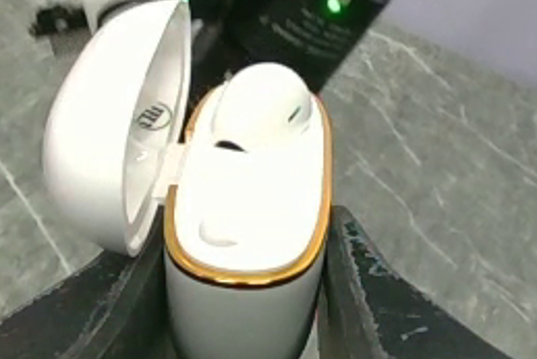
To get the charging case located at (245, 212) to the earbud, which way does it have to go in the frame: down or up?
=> up
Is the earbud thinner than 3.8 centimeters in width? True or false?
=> true
